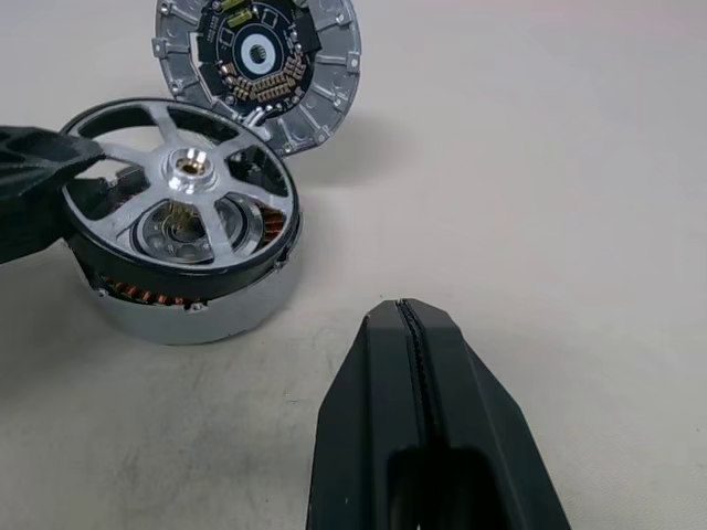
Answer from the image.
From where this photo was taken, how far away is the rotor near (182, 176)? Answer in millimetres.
Approximately 167 mm.
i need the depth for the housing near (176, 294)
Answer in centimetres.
Approximately 14.9 cm.
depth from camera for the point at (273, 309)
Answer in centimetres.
Approximately 17.8 cm.
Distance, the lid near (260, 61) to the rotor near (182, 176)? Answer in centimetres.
Approximately 6.4 cm.
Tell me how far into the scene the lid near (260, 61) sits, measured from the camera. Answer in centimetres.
Approximately 18.9 cm.
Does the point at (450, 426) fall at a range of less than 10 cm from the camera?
Yes.
